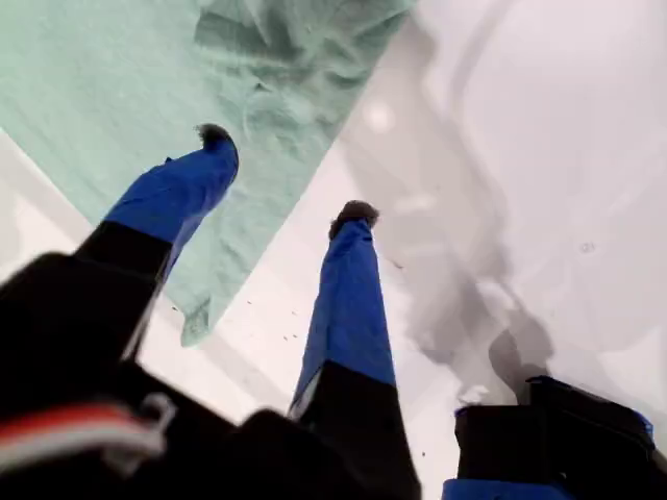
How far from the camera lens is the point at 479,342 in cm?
28.3

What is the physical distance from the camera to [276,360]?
35.5cm

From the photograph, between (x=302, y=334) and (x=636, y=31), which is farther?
(x=302, y=334)

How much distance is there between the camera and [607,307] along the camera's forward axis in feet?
0.808

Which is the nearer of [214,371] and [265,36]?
[265,36]

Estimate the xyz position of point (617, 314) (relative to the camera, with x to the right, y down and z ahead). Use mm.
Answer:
(137, 30, 246)

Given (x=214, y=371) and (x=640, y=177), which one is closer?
(x=640, y=177)

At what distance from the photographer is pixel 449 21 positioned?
199 mm

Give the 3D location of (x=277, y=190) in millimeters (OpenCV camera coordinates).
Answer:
(-28, -32, 272)

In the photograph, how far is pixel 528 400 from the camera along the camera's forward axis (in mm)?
292

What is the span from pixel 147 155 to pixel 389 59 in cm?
15.6

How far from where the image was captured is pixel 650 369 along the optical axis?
0.257m

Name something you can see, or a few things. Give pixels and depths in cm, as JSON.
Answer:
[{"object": "tshirt", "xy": [95, 94], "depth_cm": 28.6}]

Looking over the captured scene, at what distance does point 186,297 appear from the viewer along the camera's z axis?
353mm

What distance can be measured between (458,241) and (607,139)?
3.05 inches

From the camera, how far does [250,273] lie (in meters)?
0.315

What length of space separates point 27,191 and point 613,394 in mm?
403

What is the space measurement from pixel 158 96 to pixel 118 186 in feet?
0.275
